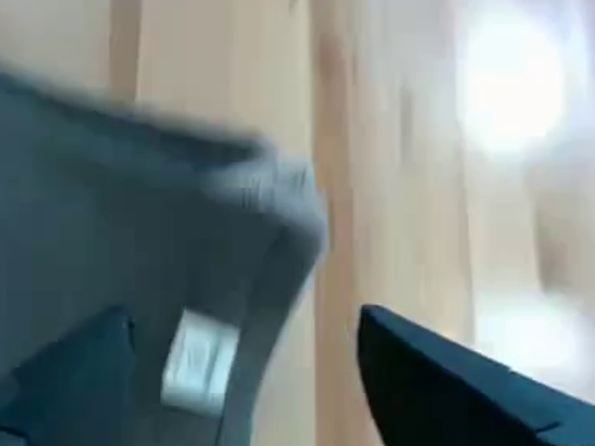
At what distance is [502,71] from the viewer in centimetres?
34.5

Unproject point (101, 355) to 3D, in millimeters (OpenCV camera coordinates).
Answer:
(-31, 21, 78)

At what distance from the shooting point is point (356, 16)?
1.011ft

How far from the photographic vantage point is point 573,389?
303mm

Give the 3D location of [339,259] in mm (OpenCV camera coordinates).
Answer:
(19, 18, 265)

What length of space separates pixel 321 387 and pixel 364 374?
0.487 ft

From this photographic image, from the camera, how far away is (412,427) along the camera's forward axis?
86 millimetres

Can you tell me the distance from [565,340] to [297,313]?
15.9cm

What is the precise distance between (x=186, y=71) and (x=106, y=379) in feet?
0.673

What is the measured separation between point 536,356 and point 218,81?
0.223 m

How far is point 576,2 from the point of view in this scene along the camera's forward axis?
392 millimetres

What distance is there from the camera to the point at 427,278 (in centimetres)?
28.3

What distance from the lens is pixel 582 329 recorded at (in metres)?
0.316

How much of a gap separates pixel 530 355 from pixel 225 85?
0.215 metres

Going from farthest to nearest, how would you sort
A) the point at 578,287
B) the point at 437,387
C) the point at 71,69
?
the point at 578,287 → the point at 71,69 → the point at 437,387

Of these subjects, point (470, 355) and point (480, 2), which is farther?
point (480, 2)

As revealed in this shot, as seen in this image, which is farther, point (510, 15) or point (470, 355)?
point (510, 15)

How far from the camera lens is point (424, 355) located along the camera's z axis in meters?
0.084

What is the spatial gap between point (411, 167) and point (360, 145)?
32 mm

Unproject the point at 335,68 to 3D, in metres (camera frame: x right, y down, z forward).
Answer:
(0.019, -0.084, 0.293)

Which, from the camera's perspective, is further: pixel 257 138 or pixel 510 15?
pixel 510 15

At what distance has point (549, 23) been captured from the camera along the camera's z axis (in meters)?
0.375

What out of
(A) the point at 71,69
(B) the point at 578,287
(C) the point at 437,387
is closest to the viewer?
(C) the point at 437,387
